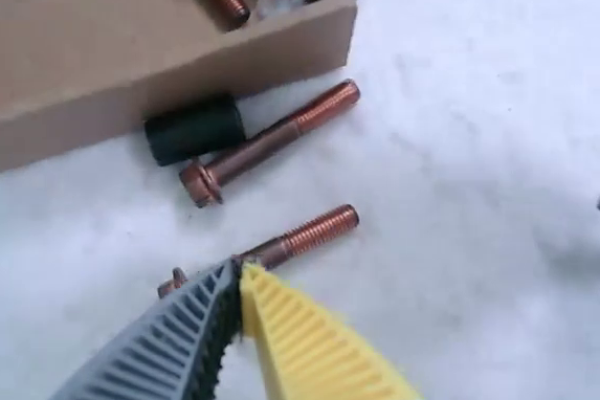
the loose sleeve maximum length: 1.7 in.
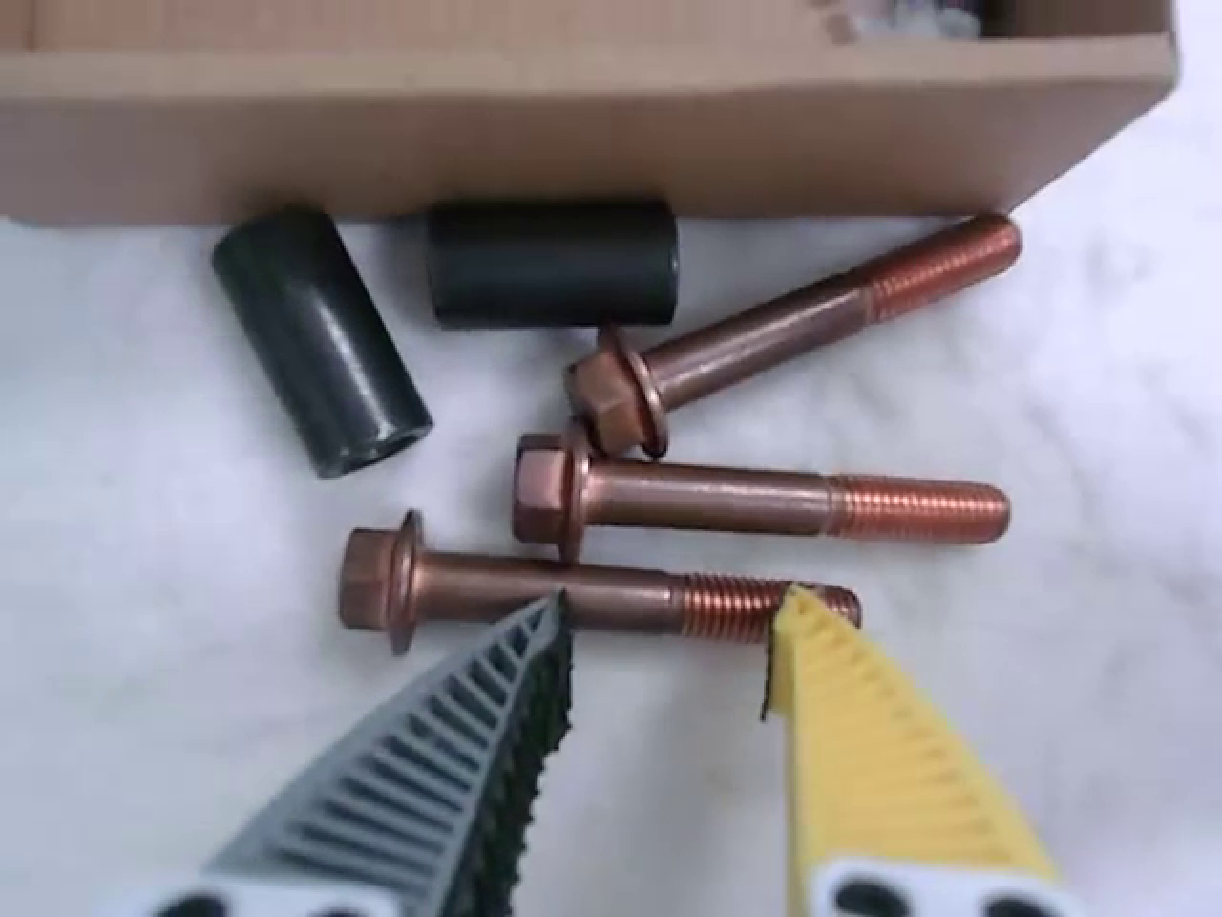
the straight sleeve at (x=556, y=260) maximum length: 1.8 in.
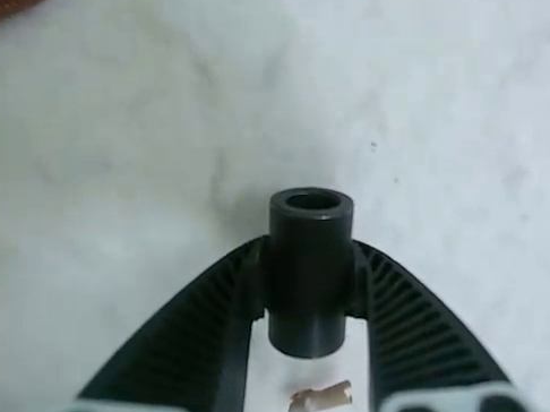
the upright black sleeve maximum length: 1.6 in.
